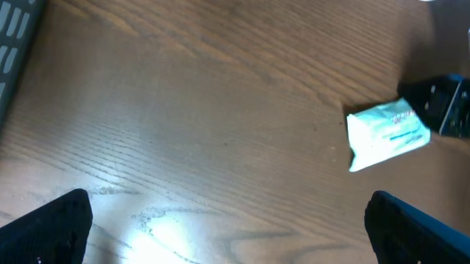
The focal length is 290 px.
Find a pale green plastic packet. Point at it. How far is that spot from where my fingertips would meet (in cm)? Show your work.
Where the fingertips would meet: at (223, 206), depth ≈ 9.5 cm
Pale green plastic packet: at (388, 131), depth ≈ 40.6 cm
Forward = object depth − fingertip depth = 40.6 − 9.5 = 31.1 cm
Right of the fingertips ≈ 22.9 cm
Down from the fingertips ≈ 0.5 cm
Distance = √(forward² + right² + down²) = √(31.1² + 22.9² + 0.5²) = 38.6 cm
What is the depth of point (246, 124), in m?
0.381
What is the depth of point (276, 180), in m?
0.395
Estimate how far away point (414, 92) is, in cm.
39.3
